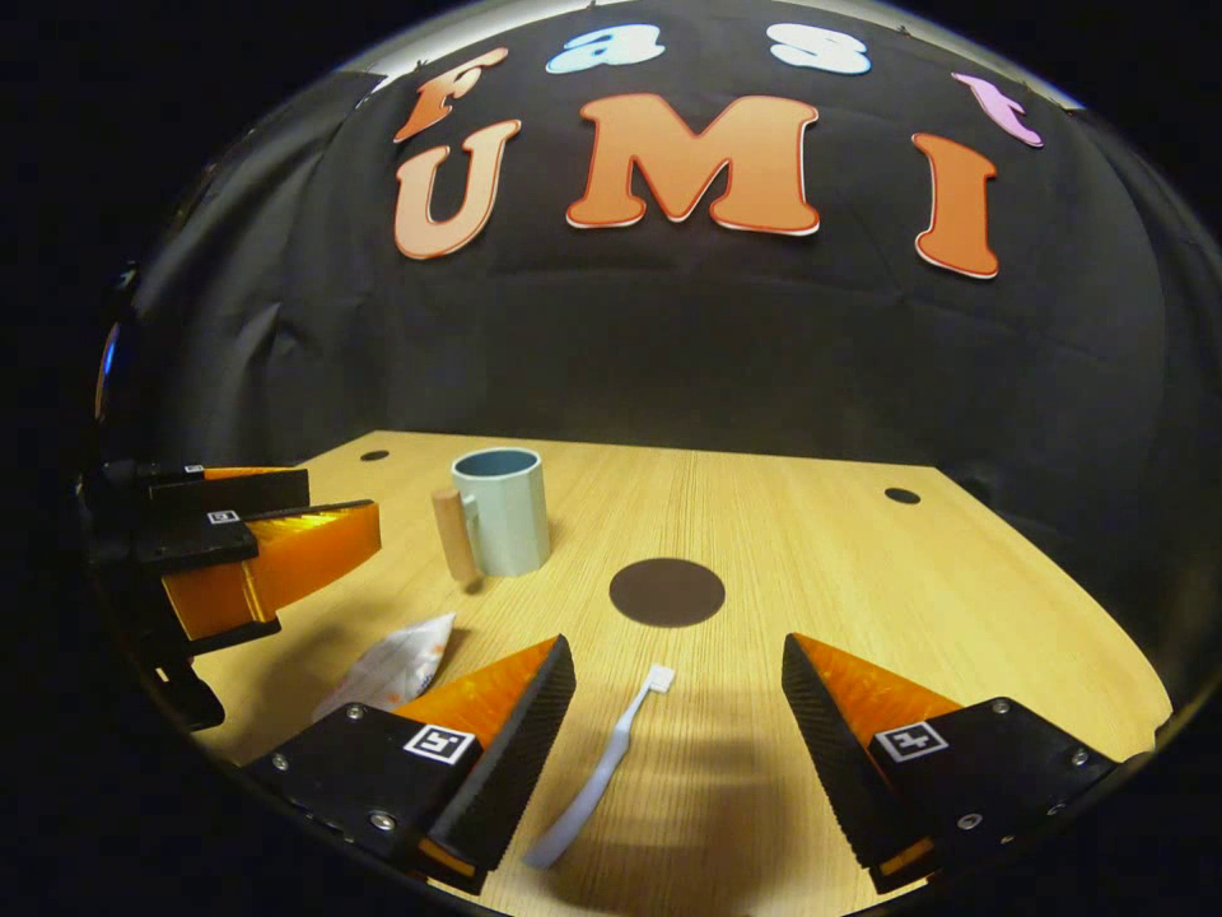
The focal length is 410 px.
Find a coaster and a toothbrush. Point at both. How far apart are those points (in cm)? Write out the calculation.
Coaster: pixel (667, 594), depth: about 28.5 cm
Toothbrush: pixel (602, 773), depth: about 13.9 cm
Gap in the image plane: about 6.8 cm
Depth gap = 28.5 - 13.9 = 14.6 cm
Straight-line distance = sqrt(gap in the image plane^2 + depth gap^2) = sqrt(6.8^2 + 14.6^2) = 16.1 cm
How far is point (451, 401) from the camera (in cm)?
63.9
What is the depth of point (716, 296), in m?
0.50
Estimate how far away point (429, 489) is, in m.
0.44
